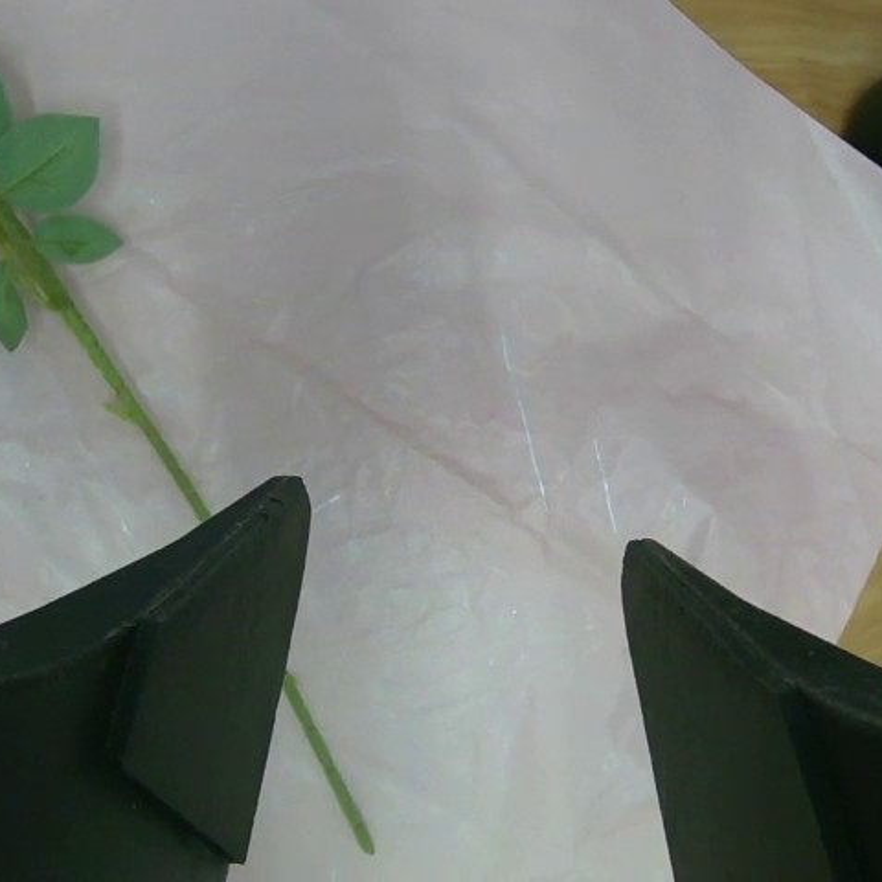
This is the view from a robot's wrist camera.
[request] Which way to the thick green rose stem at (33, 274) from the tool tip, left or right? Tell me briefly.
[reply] Pretty sure it's left.
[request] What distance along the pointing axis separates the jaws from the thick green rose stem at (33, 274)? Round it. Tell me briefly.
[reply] Around 6 in to go.
